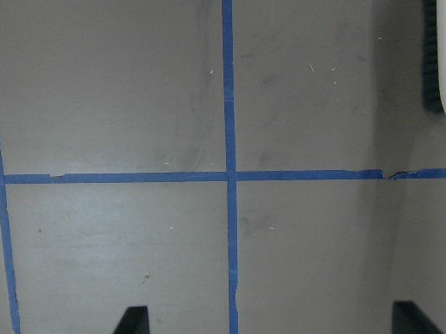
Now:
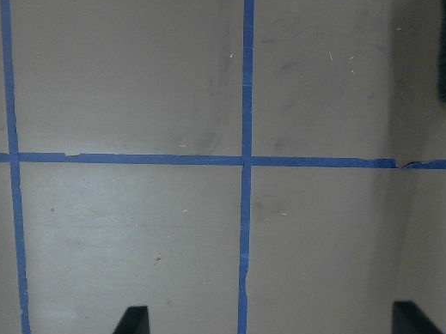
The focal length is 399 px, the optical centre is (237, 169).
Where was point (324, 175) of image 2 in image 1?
[310, 188]
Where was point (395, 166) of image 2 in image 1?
[382, 176]
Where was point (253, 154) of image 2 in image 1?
[237, 169]
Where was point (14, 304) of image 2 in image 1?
[6, 325]
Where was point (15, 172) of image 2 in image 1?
[1, 194]
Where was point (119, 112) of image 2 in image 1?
[101, 131]
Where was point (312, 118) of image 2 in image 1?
[295, 131]
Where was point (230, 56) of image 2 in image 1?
[211, 71]
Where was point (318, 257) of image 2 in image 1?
[307, 270]
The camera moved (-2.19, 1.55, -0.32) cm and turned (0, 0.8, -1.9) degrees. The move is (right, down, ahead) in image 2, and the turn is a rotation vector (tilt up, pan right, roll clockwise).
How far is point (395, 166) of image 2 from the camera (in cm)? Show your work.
In image 1: (382, 176)
Lens distortion: small
With the camera's turn undone = (382, 176) rotated by (0, -0.8, 1.9) degrees = (375, 181)
Parallax in x = 375 − 395 = -20 px
Pixels from centre = 375 − 237 = 138 px
Depth = (focal length × move right − pixels from centre × move ahead) / parallax = (399 × (-2.19) − 138 × (-0.32)) / (-20) = (-873.81 − (-44.16)) / (-20) = -829.65 / (-20) = 41.5 cm
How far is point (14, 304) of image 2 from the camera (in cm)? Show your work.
In image 1: (6, 325)
Lens distortion: small
With the camera's turn undone = (6, 325) rotated by (0, -0.8, 1.9) degrees = (-7, 318)
Parallax in x = -7 − 14 = -21 px
Pixels from centre = -7 − 237 = -244 px
Depth = (focal length × move right − pixels from centre × move ahead) / parallax = (399 × (-2.19) − (-244) × (-0.32)) / (-21) = (-873.81 − 78.08) / (-21) = -951.89 / (-21) = 45.3 cm
